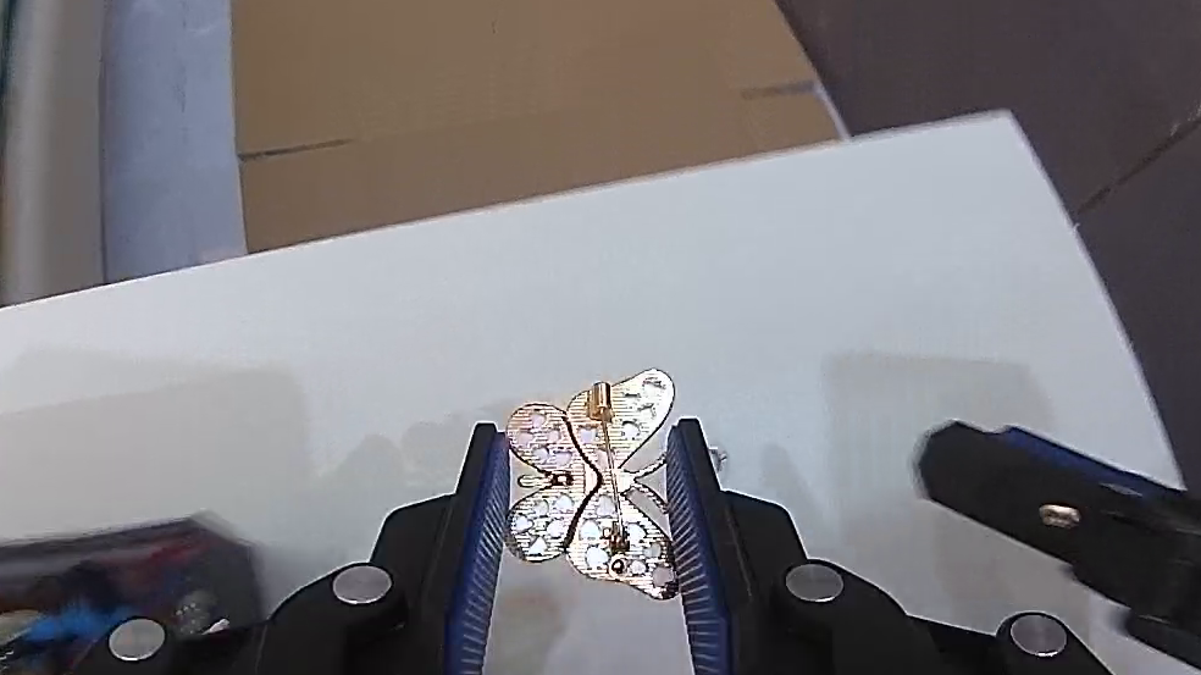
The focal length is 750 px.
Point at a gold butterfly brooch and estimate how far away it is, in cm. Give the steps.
Position in the image: (591, 505)
Endpoints: (590, 387), (591, 578)
Span in pixels = sqrt((591 - 590)^2 + (578 - 387)^2) = 191 px
True span: about 3.5 cm
Distance from the camera = focal length * true span / span in pixels = 750 * 3.5 / 191 = 13.7 cm
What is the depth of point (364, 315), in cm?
19.2
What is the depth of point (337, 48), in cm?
77.7
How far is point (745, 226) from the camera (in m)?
0.234
